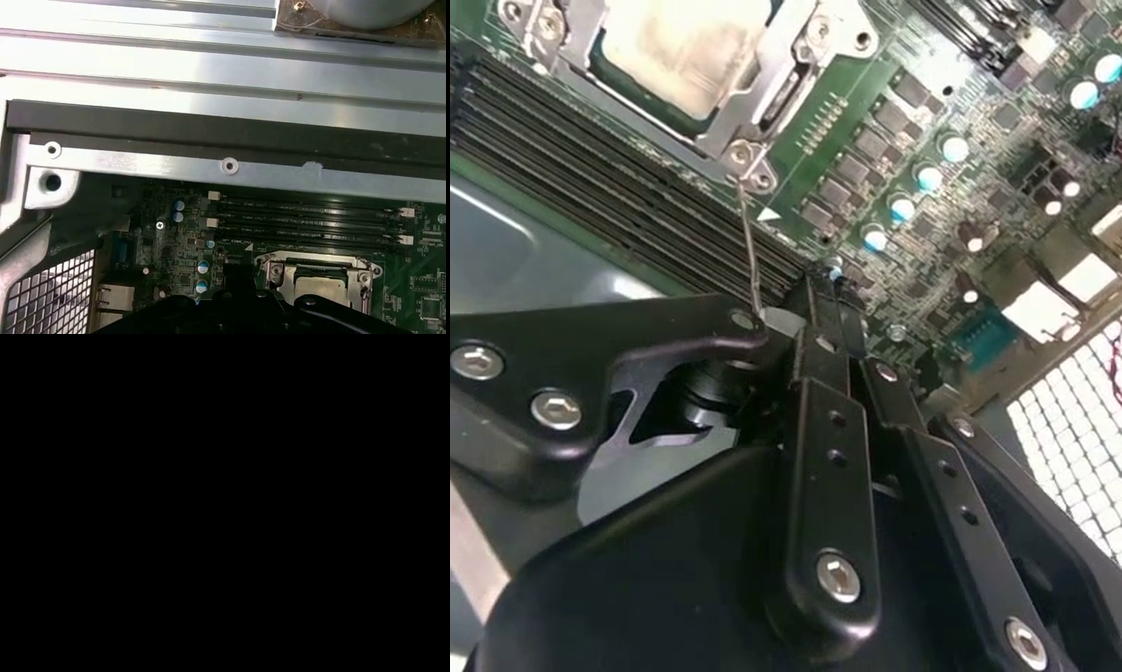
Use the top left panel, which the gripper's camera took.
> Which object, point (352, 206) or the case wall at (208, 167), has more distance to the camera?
That's point (352, 206).
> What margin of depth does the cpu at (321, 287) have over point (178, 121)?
by 5.3 inches
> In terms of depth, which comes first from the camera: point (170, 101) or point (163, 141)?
Point (163, 141) sits closer.
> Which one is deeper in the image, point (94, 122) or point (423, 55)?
Point (423, 55) is further.
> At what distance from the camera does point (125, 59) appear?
The camera is 10.2 inches from point (125, 59).
